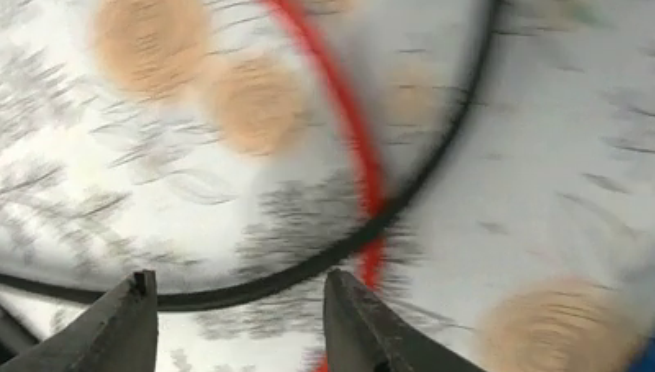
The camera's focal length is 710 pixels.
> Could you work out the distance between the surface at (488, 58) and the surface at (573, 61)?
Close to 0.8 in.
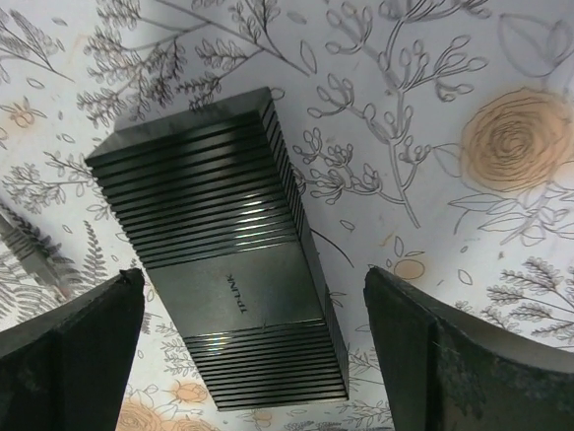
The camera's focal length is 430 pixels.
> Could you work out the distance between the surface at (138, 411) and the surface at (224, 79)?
Close to 8.5 in.
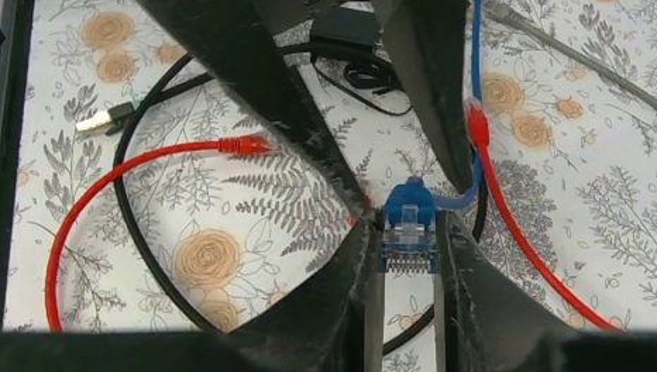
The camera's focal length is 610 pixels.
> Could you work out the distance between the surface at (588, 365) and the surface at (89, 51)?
Close to 19.7 in.
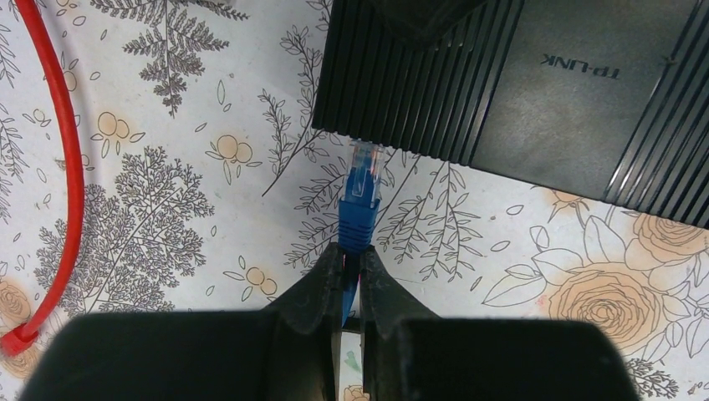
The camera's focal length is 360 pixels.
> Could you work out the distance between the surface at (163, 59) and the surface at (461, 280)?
Close to 6.0 in.
